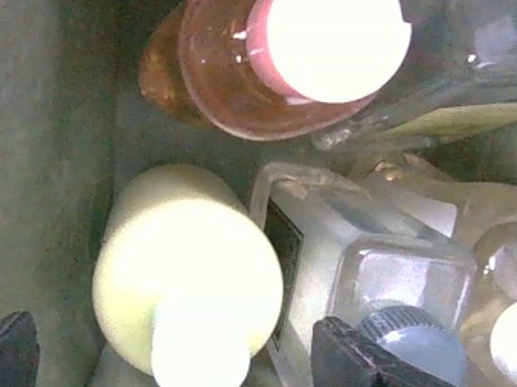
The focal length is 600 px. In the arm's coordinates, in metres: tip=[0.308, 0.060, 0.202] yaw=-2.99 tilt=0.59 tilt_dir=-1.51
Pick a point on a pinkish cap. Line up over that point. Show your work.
Pinkish cap: at (327, 29)
Spot straight below the gripper: (177, 238)
Offset right in the image ~ 0.029 m
Offset up in the image ~ 0.068 m
Image right, in the arm's axes = (cos(yaw), sin(yaw)) = (cos(-2.99), sin(-2.99)) = (-0.989, -0.151)
Image up, in the arm's axes = (-sin(yaw), cos(yaw)) = (0.151, -0.989)
Move = offset right * image right + offset up * image up = 0.029 * (-0.989, -0.151) + 0.068 * (0.151, -0.989) = (-0.018, -0.072) m
New position = tip + move = (0.308, 0.060) + (-0.018, -0.072) = (0.290, -0.012) m
Distance to move = sqrt((-0.018)**2 + (-0.072)**2) = 0.074 m
Lined up to begin with (within 0.02 m)? 0.074 >= 0.02, so no
